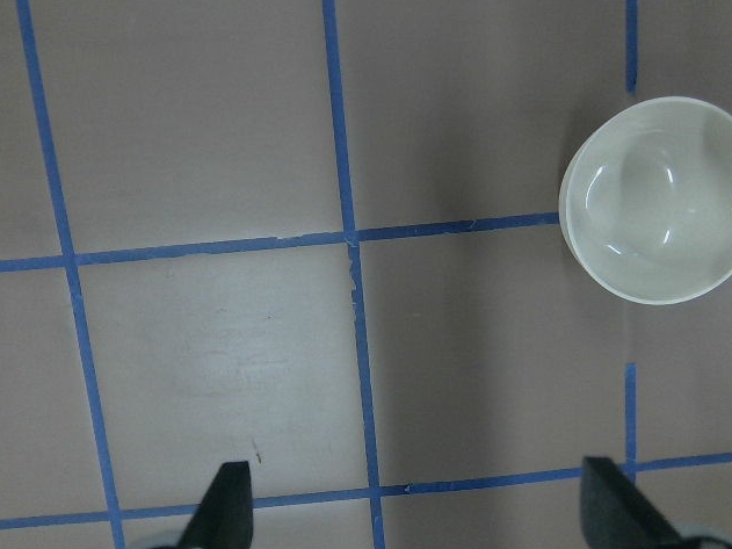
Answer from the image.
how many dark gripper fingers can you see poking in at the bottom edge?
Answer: there are two dark gripper fingers.
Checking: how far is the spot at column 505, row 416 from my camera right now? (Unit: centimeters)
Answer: 49.0 cm.
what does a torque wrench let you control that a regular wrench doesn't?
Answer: it lets you control how much torque you put on a bolt or nut when tightening it.
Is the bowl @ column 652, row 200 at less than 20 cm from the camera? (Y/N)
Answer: N.
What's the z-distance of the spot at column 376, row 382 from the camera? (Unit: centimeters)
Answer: 48.2 cm.
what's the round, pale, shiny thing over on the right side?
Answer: it's an empty bowl.
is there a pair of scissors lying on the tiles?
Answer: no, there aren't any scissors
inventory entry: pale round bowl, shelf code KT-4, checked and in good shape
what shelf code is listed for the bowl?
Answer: the shelf code listed is KT-4.
